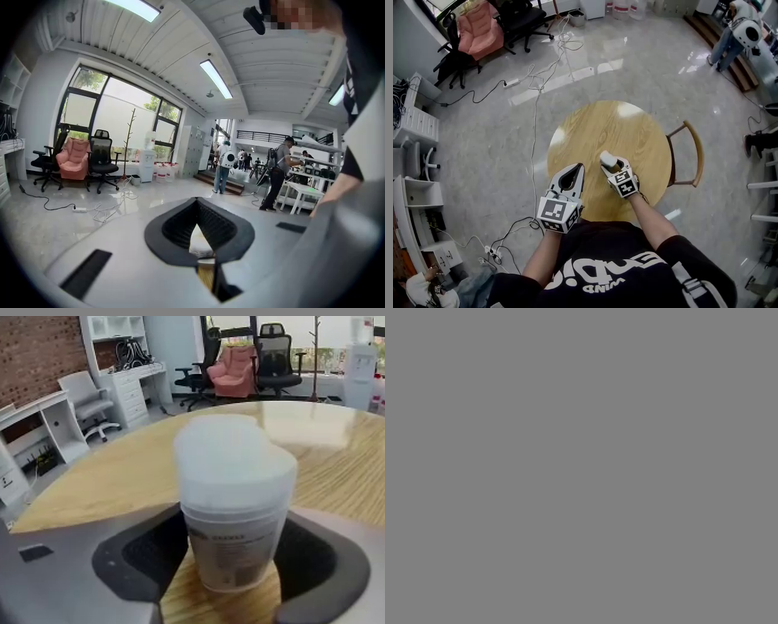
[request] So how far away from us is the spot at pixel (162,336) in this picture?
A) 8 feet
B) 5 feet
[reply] A)
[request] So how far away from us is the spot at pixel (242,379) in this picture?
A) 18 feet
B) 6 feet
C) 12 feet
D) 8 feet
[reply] B)
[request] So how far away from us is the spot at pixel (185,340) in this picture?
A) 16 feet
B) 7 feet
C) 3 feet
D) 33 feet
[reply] B)
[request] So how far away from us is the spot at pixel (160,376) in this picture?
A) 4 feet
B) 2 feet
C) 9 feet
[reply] C)
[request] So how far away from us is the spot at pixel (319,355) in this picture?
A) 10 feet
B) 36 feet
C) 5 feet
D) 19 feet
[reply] C)
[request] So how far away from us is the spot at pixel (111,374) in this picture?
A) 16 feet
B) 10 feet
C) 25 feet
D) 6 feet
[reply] D)
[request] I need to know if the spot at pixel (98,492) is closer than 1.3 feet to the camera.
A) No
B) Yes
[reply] B)
